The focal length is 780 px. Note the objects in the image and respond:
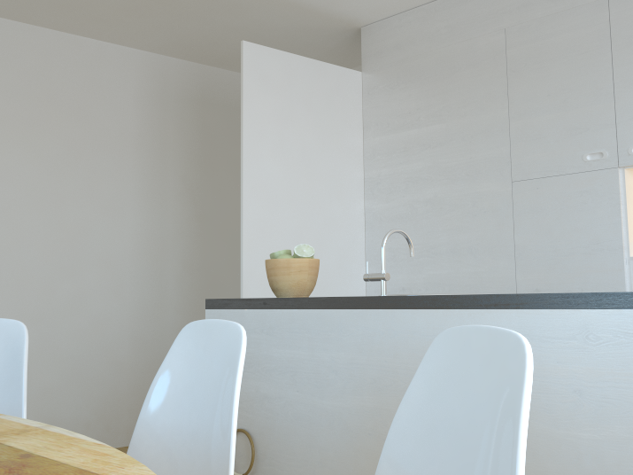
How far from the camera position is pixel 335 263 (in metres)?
4.76

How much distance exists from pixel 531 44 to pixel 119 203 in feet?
9.42

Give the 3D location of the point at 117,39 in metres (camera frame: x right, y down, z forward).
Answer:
(-1.35, -1.34, 5.27)

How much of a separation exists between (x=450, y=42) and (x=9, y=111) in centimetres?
272

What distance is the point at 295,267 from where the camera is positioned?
285 centimetres

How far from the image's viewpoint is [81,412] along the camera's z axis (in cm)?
506

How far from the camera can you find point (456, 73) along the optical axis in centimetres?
446

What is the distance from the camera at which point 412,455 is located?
1.26 m

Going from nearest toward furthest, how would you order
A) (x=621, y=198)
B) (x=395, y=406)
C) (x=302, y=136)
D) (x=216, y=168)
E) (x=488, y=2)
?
(x=395, y=406)
(x=621, y=198)
(x=488, y=2)
(x=302, y=136)
(x=216, y=168)

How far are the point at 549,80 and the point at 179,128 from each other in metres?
2.76

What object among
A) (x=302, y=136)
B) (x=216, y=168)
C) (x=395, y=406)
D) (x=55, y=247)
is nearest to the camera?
(x=395, y=406)

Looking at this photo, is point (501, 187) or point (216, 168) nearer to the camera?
point (501, 187)

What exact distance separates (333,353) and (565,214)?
1898 mm

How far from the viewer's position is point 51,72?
5051 mm

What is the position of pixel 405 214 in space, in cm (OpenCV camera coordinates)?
(53, -14, 471)

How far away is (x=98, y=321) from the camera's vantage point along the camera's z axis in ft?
17.0

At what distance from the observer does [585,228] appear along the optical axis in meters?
3.84

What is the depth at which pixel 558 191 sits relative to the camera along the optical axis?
395 centimetres

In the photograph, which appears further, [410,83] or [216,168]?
[216,168]

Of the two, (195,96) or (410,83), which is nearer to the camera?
(410,83)

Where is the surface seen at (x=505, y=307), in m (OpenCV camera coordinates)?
(0.49, 0.18, 2.05)

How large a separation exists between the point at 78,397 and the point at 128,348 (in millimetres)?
450

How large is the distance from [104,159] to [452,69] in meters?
2.39
